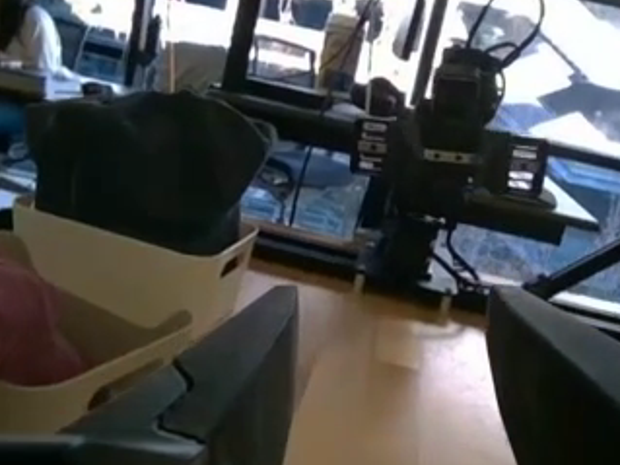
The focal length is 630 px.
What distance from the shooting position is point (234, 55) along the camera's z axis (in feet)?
4.19

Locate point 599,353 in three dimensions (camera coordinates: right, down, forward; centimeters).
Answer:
(3.6, 1.5, 7.8)

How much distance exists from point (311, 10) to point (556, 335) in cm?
297.7

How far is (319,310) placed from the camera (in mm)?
684

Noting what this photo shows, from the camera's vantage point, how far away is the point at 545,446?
0.09m

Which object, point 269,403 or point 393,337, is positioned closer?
point 269,403

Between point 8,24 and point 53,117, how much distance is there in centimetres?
299.9

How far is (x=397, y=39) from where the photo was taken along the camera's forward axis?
1.33 meters

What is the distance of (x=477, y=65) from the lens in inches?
24.24

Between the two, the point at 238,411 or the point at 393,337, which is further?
the point at 393,337

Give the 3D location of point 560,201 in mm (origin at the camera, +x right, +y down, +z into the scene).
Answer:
(521, -65, 1279)

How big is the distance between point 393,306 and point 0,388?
0.48 metres

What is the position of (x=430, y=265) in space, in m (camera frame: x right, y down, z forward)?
(0.151, 0.041, 0.780)

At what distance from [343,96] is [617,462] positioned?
138.8 centimetres

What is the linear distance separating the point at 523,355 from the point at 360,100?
1281 millimetres

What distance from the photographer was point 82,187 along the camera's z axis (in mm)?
535

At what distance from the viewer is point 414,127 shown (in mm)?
606

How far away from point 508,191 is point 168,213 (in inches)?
12.44

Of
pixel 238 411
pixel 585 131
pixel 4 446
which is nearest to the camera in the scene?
pixel 4 446

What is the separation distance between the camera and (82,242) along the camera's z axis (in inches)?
21.12

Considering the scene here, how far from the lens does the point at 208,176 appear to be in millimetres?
561

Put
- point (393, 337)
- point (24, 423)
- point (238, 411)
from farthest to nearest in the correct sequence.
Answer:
point (393, 337) > point (24, 423) > point (238, 411)

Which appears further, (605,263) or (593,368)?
(605,263)
